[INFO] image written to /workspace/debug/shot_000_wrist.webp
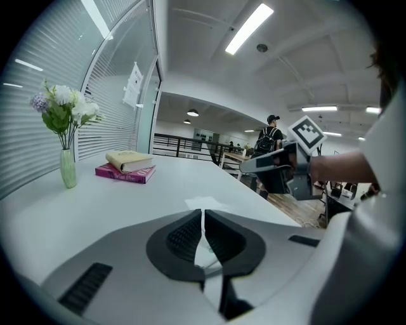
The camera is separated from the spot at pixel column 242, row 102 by 268 centimeters.
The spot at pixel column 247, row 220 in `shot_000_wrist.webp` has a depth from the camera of 7 centimeters.
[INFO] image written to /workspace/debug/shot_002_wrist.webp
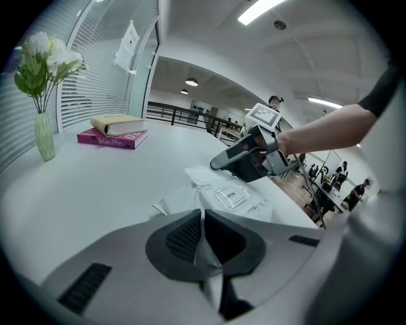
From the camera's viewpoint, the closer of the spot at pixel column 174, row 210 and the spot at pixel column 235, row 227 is the spot at pixel column 235, row 227.
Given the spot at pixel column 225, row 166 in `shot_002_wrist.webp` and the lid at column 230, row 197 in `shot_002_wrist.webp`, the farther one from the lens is the spot at pixel column 225, row 166 in `shot_002_wrist.webp`.
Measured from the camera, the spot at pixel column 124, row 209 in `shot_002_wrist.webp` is 11 centimeters away.
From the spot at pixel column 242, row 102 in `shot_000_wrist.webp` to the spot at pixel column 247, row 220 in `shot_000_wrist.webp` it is 352 centimeters.
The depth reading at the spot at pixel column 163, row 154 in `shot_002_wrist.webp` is 29 centimeters.
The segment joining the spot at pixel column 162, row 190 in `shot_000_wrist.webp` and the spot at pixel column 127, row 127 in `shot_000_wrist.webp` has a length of 113 centimeters.
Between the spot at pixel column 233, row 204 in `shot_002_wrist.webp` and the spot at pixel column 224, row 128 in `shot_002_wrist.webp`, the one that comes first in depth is the spot at pixel column 233, row 204 in `shot_002_wrist.webp`.
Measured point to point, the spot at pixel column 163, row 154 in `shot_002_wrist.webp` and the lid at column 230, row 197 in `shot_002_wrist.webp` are 24 centimeters apart.
